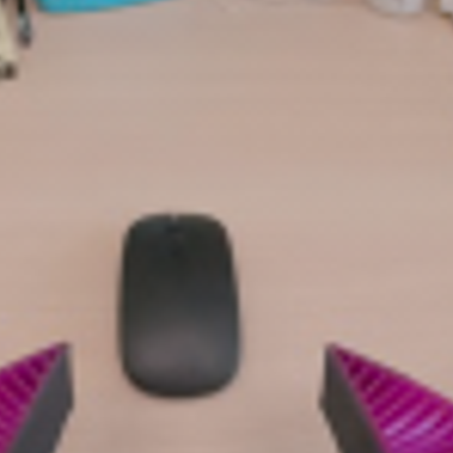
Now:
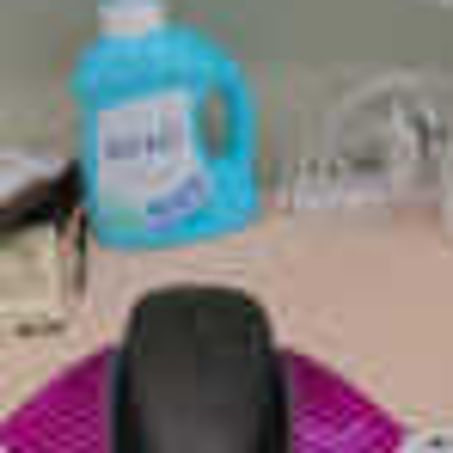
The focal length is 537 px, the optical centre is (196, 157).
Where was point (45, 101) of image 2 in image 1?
out of view
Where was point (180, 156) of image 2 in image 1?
out of view
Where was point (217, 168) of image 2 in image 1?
out of view
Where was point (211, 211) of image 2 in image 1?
out of view
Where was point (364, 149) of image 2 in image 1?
out of view
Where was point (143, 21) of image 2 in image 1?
out of view
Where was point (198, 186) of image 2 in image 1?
out of view
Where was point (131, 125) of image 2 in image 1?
out of view
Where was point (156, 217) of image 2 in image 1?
out of view
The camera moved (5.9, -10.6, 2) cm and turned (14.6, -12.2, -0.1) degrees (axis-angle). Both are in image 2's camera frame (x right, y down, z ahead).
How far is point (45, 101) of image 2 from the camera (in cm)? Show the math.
In image 1: out of view, so can't triangulate
Estimated depth ≈ 64.7 cm
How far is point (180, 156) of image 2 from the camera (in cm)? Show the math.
In image 1: out of view, so can't triangulate
Estimated depth ≈ 51.6 cm
